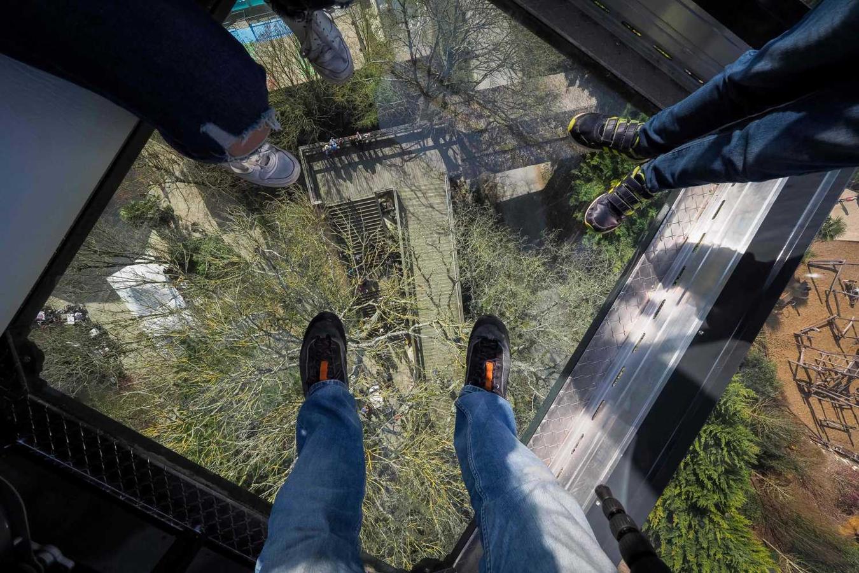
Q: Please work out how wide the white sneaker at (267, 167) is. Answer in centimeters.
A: Maybe 10.8 centimeters.
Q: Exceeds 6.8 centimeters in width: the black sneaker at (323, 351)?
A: Yes
